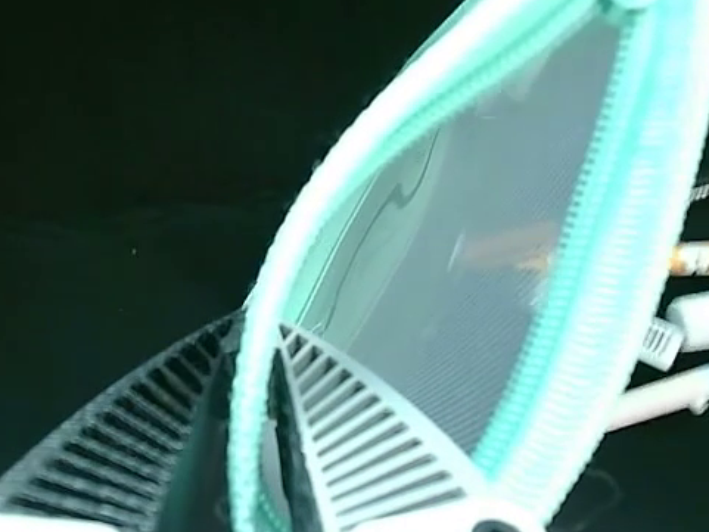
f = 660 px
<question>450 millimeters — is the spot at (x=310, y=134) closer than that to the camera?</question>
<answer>yes</answer>
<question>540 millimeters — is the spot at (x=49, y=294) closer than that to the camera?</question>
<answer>yes</answer>
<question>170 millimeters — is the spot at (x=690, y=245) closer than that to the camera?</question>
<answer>no</answer>
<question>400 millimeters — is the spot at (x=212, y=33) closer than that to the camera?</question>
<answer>yes</answer>
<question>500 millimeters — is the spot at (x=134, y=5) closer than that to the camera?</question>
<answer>yes</answer>
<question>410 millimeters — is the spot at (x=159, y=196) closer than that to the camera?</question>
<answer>yes</answer>
